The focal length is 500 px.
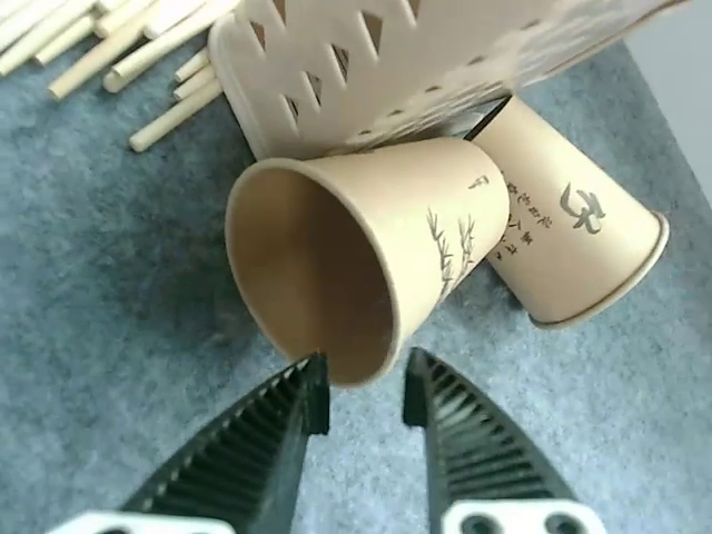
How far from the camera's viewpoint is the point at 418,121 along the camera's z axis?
183mm

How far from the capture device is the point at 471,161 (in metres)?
0.179

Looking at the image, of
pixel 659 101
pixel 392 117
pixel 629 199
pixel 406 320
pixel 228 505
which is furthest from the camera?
pixel 659 101

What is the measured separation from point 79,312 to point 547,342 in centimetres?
21.4

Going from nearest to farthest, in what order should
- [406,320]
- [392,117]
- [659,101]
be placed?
[406,320]
[392,117]
[659,101]

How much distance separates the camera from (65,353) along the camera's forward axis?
149 mm

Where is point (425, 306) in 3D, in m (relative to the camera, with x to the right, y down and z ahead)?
(0.017, 0.011, 0.146)

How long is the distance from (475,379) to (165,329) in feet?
0.451

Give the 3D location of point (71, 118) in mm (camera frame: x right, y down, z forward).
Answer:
(-95, -48, 162)

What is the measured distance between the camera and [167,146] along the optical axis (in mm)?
176

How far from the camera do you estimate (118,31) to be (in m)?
0.167

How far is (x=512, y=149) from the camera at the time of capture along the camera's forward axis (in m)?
0.209

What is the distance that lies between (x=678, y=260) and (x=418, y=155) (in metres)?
0.275

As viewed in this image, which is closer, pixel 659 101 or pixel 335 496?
pixel 335 496

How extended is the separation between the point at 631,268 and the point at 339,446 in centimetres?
14.0

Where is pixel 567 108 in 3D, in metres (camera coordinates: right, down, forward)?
(0.124, -0.099, 0.311)

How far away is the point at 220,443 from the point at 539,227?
162 millimetres

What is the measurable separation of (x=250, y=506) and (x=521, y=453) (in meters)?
0.048

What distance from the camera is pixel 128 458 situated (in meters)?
0.153

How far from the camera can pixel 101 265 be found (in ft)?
0.520

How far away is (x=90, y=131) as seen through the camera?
0.538 feet

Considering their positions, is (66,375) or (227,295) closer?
(66,375)
